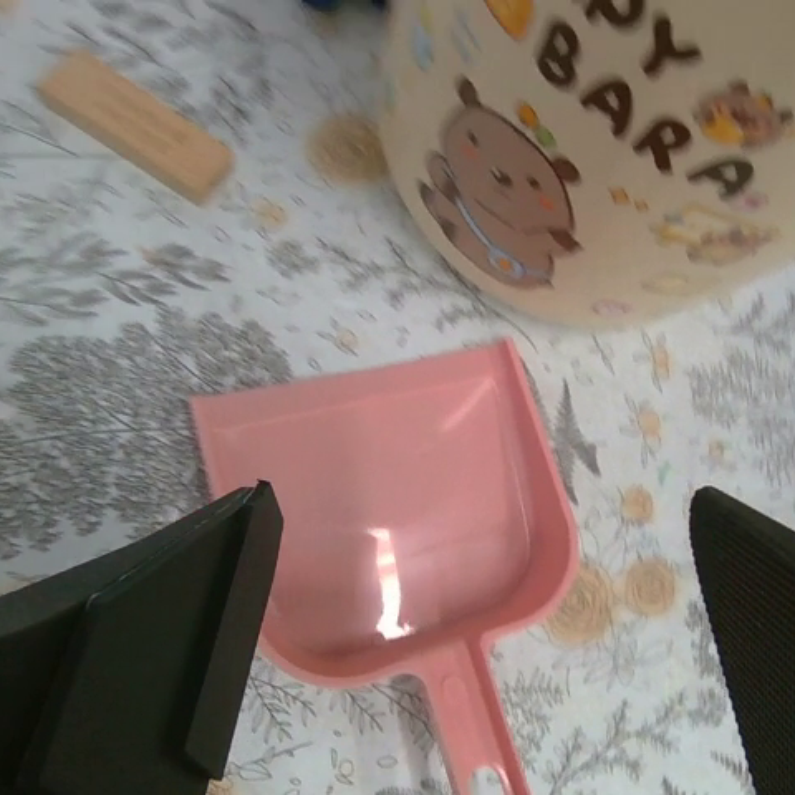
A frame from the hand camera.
tool tip to the pink dustpan along axis	10.5 centimeters
the wooden block seen at 90,95 lateral side vs the fingertips	left
remaining stroke from the jaw tips to the wooden block seen at 90,95	20.4 centimeters
